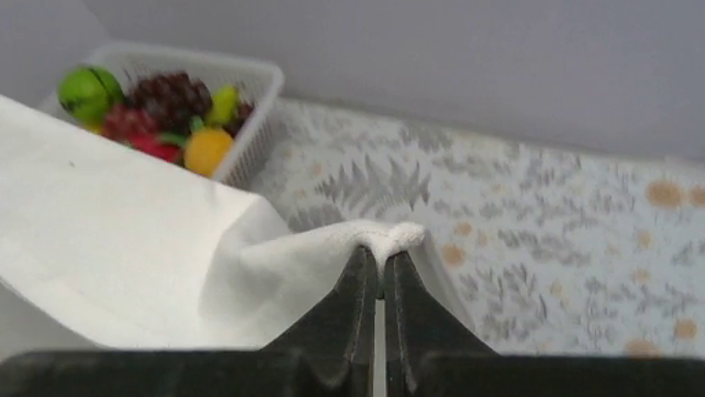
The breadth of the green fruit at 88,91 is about 81 millimetres.
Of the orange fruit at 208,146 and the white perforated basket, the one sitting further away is the white perforated basket.
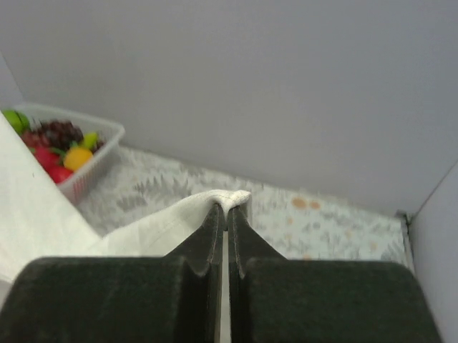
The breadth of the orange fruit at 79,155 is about 59 millimetres.
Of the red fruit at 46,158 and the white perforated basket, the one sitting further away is the white perforated basket.
